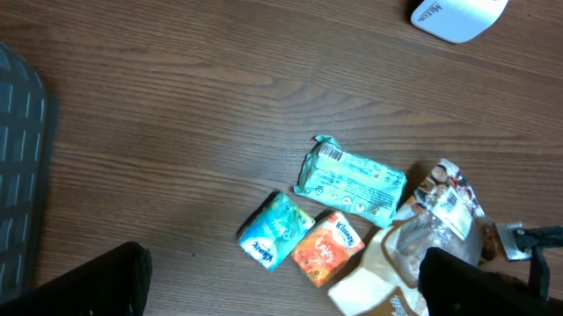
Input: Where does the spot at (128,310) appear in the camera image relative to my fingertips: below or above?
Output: In the camera image, the spot at (128,310) is below the fingertips.
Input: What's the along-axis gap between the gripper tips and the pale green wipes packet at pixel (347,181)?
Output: Still 21.4 centimeters.
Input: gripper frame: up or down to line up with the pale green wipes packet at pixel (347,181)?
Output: Go down.
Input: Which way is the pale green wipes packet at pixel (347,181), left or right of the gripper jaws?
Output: Going by the photo, right.
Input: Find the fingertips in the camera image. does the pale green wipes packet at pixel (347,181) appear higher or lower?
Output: The pale green wipes packet at pixel (347,181) is higher in the camera image.
